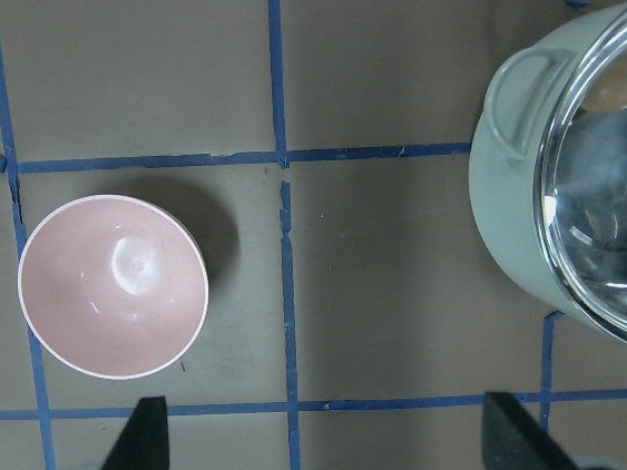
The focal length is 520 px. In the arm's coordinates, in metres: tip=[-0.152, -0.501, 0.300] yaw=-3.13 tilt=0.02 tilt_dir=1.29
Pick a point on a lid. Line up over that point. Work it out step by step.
Lid: at (586, 187)
Going straight down, the gripper lands at: (299, 243)
Error right in the picture ≈ 0.226 m
Error up in the picture ≈ 0.048 m
Picture right, in the arm's axes = (cos(yaw), sin(yaw)) = (cos(-3.13), sin(-3.13)) = (-1.000, -0.012)
Picture up, in the arm's axes = (-sin(yaw), cos(yaw)) = (0.012, -1.000)
Move = error right · picture right + error up · picture up = 0.226 · (-1.000, -0.012) + 0.048 · (0.012, -1.000) = (-0.225, -0.051) m
Target = tip + move = (-0.152, -0.501) + (-0.225, -0.051) = (-0.377, -0.552) m
Length of the move = √((-0.225)² + (-0.051)²) = 0.231 m
Lined up before the move (within 0.02 m)? 0.231 ≥ 0.02, so no
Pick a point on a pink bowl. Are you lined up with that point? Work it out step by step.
Pink bowl: at (114, 287)
Going straight down, the gripper lands at: (299, 243)
Error right in the picture ≈ -0.166 m
Error up in the picture ≈ -0.035 m
Picture right, in the arm's axes = (cos(yaw), sin(yaw)) = (cos(-3.13), sin(-3.13)) = (-1.000, -0.012)
Picture up, in the arm's axes = (-sin(yaw), cos(yaw)) = (0.012, -1.000)
Move = error right · picture right + error up · picture up = -0.166 · (-1.000, -0.012) + (-0.035) · (0.012, -1.000) = (0.166, 0.037) m
Target = tip + move = (-0.152, -0.501) + (0.166, 0.037) = (0.014, -0.464) m
Length of the move = √(0.166² + 0.037²) = 0.170 m
Lined up (within 0.02 m)? 0.170 ≥ 0.02, so no
